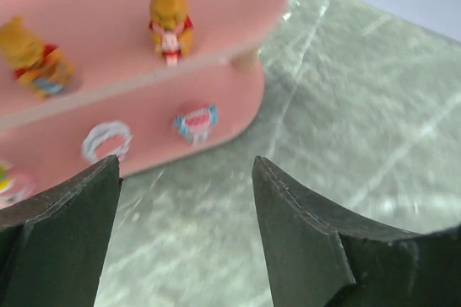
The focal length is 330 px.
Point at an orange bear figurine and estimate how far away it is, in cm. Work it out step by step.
Position in the image: (41, 69)
Opposite edges: (5, 23), (59, 91)
Size in pixels = sqrt((59 - 5)**2 + (91 - 23)**2) = 87 px
Physical size ~ 5.0 cm
Distance from the camera = focal length * physical size / size in pixels = 330 * 5.0 / 87 = 19.0 cm
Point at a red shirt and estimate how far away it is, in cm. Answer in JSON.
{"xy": [49, 48], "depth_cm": 20.8}
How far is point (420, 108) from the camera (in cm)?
42.2
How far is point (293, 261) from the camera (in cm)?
8.5
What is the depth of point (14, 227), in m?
0.069
